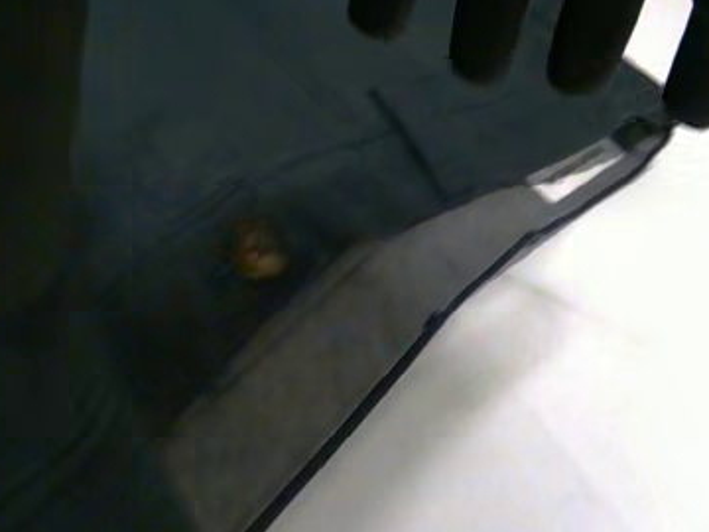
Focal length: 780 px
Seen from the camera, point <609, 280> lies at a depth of 0.314 metres.
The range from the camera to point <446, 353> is 0.254 metres.
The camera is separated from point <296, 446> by 0.212 metres.
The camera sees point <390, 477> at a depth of 0.217 metres.
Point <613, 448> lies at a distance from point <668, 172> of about 0.182 metres.
